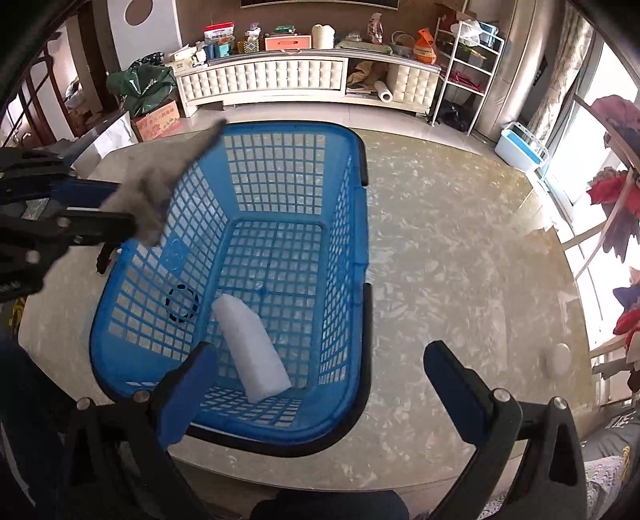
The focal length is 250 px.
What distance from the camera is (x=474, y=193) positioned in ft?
1.264

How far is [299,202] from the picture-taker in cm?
29.5

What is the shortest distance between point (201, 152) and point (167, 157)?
0.80 inches

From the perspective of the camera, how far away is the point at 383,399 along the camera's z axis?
22.5 cm

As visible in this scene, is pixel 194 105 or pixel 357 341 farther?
pixel 194 105

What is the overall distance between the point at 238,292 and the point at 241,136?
17.7 cm

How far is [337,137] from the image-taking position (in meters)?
0.216

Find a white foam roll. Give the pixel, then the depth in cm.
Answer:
(252, 352), 20.6 cm

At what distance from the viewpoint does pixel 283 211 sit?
311mm

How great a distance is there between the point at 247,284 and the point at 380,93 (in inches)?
64.06

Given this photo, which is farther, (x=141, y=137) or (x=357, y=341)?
(x=141, y=137)

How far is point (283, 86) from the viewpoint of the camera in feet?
4.036

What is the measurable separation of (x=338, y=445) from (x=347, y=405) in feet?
0.474

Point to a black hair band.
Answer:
(182,302)

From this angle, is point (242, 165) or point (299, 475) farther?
point (242, 165)

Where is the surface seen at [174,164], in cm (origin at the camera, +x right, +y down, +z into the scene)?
(-7.6, -5.6, 10.1)

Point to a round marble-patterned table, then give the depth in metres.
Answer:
(460, 260), 0.312 metres

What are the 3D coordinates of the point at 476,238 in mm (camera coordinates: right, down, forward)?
(246, -55, 332)

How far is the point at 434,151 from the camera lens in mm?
440

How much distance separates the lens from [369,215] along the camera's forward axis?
34.0 centimetres

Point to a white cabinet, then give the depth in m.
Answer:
[280, 84], 1.216 m
